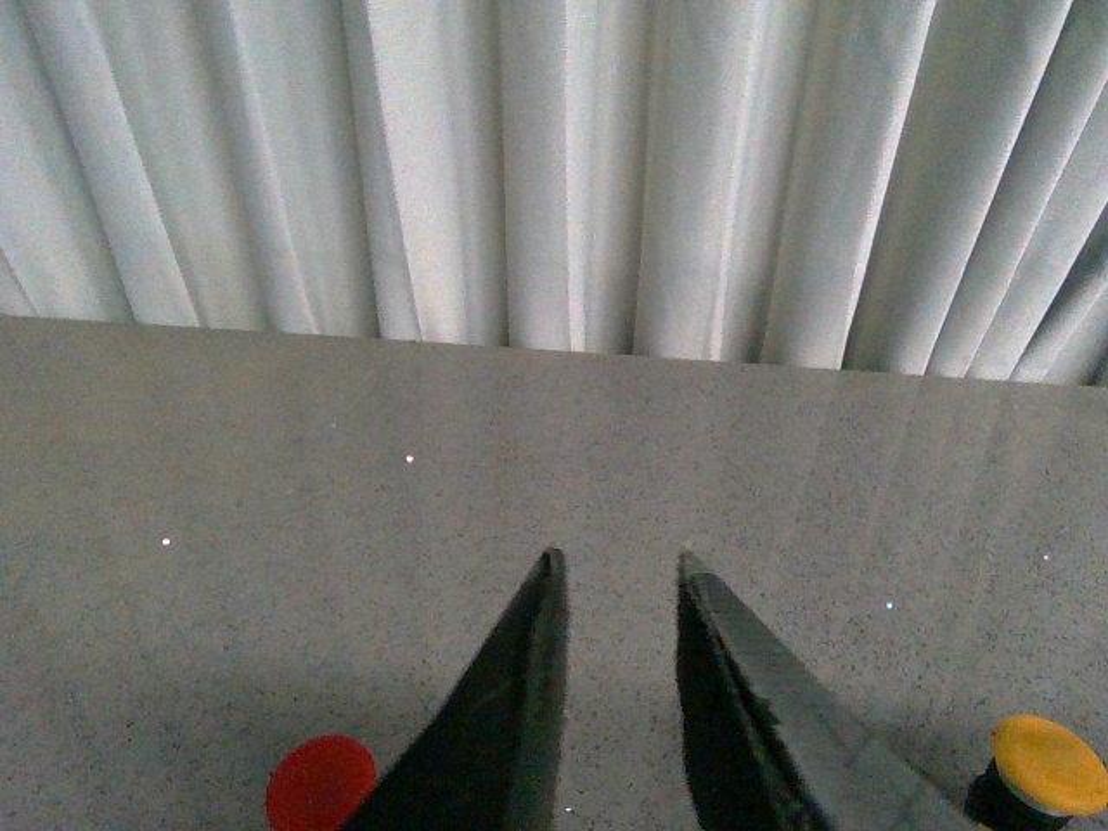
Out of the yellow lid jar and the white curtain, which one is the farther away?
The white curtain is the farther one.
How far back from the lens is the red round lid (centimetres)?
24.2 cm or so.
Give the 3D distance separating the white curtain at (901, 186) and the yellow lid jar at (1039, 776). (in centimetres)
Around 50.0 cm, point to point.
